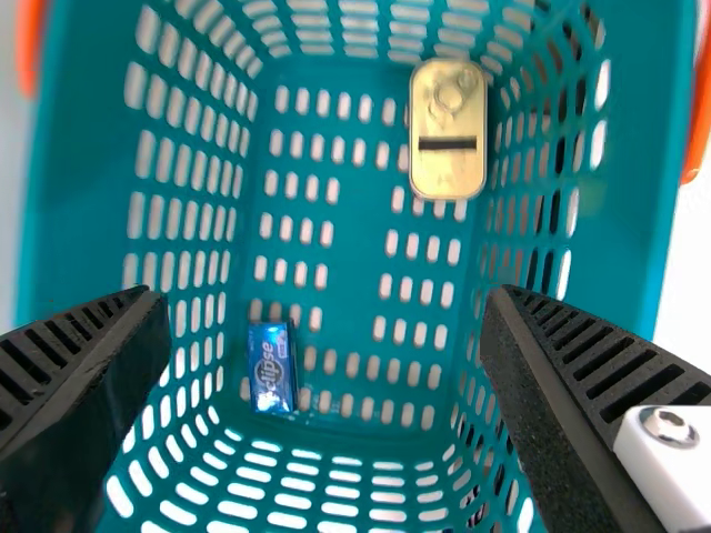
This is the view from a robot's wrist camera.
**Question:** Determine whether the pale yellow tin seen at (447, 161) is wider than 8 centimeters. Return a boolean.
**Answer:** false

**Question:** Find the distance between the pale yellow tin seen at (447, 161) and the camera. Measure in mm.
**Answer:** 318 millimeters

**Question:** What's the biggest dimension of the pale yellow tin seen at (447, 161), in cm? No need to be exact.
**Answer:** 10 centimeters

